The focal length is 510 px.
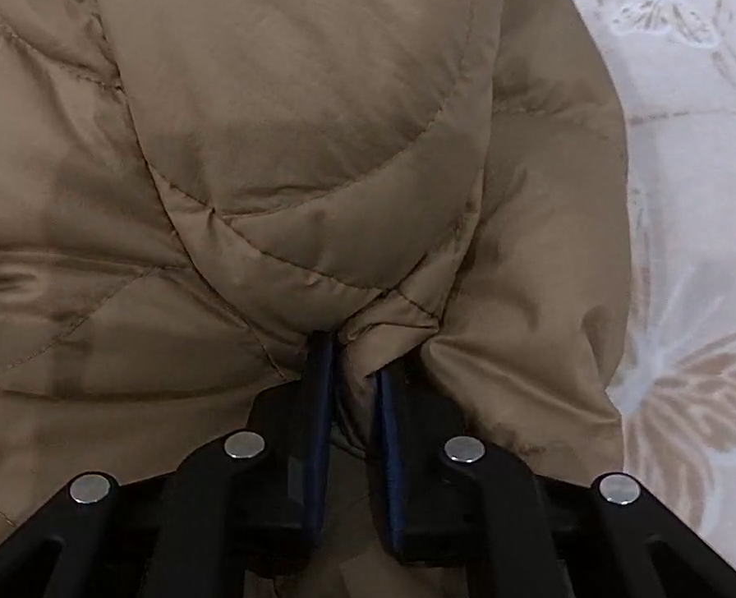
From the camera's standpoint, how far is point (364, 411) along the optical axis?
11.2 cm

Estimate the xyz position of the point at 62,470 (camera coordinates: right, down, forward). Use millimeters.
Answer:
(-71, 44, 100)

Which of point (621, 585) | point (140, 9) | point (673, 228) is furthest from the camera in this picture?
point (673, 228)

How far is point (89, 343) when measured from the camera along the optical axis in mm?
100

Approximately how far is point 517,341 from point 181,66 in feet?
0.276

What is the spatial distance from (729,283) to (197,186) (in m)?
0.160

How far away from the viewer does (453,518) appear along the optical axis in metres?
0.072

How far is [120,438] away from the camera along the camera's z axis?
0.106 m

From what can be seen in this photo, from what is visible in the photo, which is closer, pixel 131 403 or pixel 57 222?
pixel 57 222

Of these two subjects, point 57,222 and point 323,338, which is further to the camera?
point 323,338

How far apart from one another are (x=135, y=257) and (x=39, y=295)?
0.081 feet

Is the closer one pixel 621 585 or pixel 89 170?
pixel 621 585

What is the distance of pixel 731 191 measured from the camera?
144mm

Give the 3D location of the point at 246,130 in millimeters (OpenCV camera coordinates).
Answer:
(-22, -30, 84)

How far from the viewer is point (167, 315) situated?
103 mm

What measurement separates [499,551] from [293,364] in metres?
0.072

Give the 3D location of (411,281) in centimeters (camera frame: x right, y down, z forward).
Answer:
(1.0, -0.4, 11.2)

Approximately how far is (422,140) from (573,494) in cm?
6.8

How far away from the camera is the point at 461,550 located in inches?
2.82

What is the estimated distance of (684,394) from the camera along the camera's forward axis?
0.133 metres

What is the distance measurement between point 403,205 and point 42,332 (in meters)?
0.084

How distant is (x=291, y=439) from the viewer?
0.086 metres

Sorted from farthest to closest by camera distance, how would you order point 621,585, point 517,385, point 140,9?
point 517,385 → point 140,9 → point 621,585
